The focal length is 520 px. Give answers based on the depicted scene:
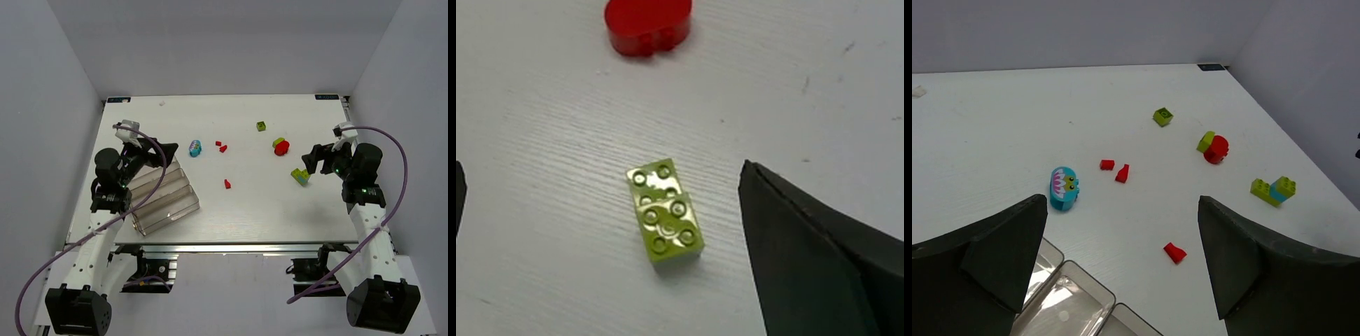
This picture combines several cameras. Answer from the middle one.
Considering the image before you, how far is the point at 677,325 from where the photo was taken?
33.3 cm

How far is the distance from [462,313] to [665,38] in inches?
9.04

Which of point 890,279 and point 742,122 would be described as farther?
point 742,122

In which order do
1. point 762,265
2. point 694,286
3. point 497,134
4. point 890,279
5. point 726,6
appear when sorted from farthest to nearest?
1. point 726,6
2. point 497,134
3. point 694,286
4. point 762,265
5. point 890,279

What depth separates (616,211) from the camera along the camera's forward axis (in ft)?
1.149

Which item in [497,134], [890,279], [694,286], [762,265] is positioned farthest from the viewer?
[497,134]

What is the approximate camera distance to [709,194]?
35.4 centimetres

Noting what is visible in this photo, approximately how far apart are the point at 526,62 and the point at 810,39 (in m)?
0.213

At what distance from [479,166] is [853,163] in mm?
258

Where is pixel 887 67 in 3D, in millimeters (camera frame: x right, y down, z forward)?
(147, -72, 379)

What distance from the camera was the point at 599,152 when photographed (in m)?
0.361

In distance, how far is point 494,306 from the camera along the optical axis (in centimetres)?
33.3

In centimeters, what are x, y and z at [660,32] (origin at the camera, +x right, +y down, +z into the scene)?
(-1.4, -9.5, 35.6)

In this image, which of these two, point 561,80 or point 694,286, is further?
point 561,80

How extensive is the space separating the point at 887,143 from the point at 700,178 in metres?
0.129

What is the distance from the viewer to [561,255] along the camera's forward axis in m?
0.342

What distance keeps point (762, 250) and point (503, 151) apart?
0.271 metres

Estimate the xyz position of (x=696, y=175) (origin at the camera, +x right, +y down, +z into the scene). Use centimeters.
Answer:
(1.0, 0.5, 35.7)

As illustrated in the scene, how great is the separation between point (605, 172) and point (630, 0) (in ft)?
0.404

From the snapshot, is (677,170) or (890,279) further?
(677,170)

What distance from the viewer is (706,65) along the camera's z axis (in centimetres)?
37.8

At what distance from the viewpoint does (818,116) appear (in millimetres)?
369

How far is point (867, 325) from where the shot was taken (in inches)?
3.18
